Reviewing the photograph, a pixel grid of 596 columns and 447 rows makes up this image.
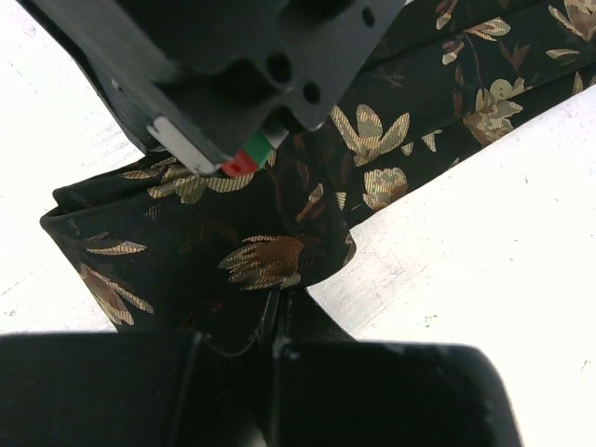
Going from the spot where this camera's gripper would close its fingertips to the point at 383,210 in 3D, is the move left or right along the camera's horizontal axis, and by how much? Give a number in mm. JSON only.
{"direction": "right", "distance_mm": 44}

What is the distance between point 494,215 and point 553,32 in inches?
3.39

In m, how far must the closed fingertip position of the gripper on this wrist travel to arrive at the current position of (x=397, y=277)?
0.055

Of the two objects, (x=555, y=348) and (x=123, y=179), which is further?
(x=555, y=348)

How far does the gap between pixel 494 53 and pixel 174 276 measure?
0.161 m

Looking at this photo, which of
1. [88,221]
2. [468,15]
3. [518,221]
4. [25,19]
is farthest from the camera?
[518,221]

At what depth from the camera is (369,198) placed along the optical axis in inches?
6.04

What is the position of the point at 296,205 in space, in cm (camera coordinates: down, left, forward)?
(-0.7, 0.0, 11.7)

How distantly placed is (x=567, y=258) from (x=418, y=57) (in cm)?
13.4

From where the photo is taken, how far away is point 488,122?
0.166m

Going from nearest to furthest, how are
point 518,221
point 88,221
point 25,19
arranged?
1. point 88,221
2. point 25,19
3. point 518,221

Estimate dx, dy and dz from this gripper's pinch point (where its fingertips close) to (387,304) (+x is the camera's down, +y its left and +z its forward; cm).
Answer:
(1.8, -4.7, 2.0)

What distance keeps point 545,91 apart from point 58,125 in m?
0.207

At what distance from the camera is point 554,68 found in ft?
0.549

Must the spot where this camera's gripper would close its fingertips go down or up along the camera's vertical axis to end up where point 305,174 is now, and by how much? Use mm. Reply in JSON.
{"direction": "up", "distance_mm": 34}

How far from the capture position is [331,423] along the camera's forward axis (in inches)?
1.13

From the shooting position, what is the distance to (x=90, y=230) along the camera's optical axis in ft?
0.319

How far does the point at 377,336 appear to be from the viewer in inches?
6.72

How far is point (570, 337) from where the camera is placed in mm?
201

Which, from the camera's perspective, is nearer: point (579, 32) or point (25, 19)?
point (25, 19)

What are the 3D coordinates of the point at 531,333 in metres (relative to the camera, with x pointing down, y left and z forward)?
(0.057, -0.126, 0.193)

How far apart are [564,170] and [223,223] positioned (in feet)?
0.581

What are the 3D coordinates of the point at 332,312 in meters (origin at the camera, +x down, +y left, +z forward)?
(0.038, -0.016, 0.163)

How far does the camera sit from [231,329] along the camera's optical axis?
8.0cm

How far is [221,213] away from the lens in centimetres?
10.6

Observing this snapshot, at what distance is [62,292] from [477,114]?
0.187m

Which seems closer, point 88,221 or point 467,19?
point 88,221
